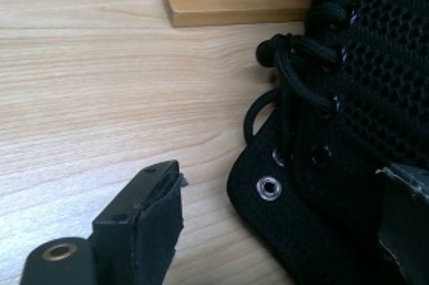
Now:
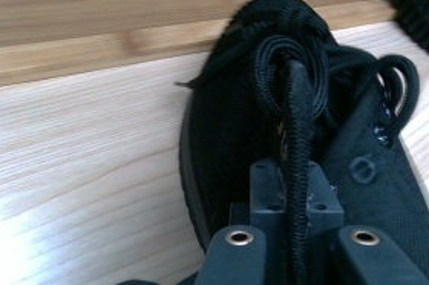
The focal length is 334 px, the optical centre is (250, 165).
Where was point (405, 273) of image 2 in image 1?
on the gripper
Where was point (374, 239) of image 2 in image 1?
on the gripper
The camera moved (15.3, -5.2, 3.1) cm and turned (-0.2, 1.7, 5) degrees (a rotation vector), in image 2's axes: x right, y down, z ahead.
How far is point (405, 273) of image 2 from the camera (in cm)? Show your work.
Match in image 1: it moves with the camera, so can't triangulate
Depth ≈ 6.2 cm
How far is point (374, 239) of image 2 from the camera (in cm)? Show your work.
Match in image 1: it moves with the camera, so can't triangulate
Depth ≈ 7.3 cm
